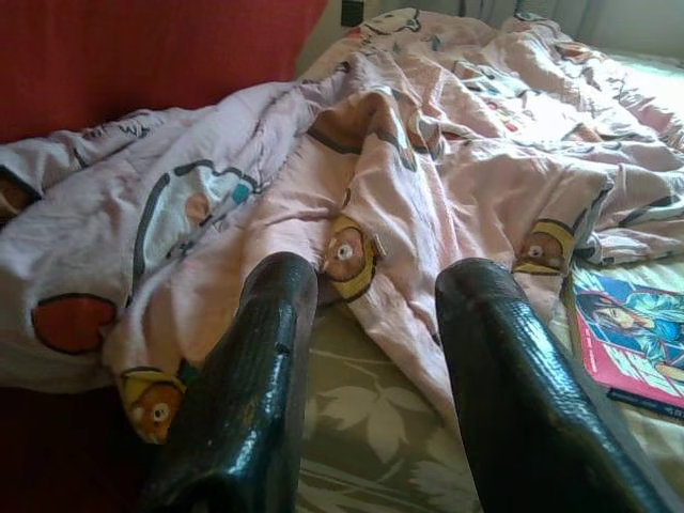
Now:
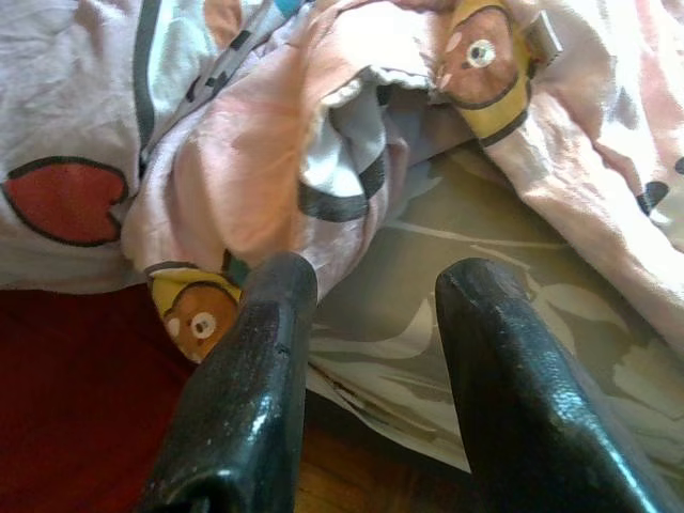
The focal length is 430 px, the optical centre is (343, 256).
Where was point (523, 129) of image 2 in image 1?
[367, 295]
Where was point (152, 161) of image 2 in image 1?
[135, 297]
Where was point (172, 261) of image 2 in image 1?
[144, 366]
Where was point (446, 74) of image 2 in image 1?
[326, 261]
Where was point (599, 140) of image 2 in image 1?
[411, 302]
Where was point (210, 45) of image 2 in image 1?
[186, 226]
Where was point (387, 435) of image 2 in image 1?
out of view
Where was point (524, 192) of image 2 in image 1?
[368, 330]
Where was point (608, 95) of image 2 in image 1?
[415, 278]
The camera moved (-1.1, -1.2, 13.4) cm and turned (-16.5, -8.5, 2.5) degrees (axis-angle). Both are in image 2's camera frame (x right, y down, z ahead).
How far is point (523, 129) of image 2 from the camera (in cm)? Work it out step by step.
Match in image 1: (367, 295)
Lens distortion: small
With the camera's turn undone = (367, 295) rotated by (16.5, 8.5, -2.5) degrees = (432, 167)
Parallax in x = 432 - 523 = -91 px
Pixels from centre = 432 - 343 = 89 px
Depth = (focal length × move right - pixels from centre × move ahead) / parallax = (430 × (-1.1) - 89 × 13.4) / (-91) = (-473 - 1192.6) / (-91) = -1665.6 / (-91) = 18.3 cm
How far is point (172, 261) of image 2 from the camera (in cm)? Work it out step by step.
Match in image 1: (144, 366)
Lens distortion: small
With the camera's turn undone = (144, 366) rotated by (16.5, 8.5, -2.5) degrees = (224, 244)
Parallax in x = 224 - 172 = 52 px
Pixels from centre = 224 - 343 = -119 px
Depth = (focal length × move right - pixels from centre × move ahead) / parallax = (430 × (-1.1) - (-119) × 13.4) / 52 = (-473 - (-1594.6)) / 52 = 1121.6 / 52 = 21.6 cm
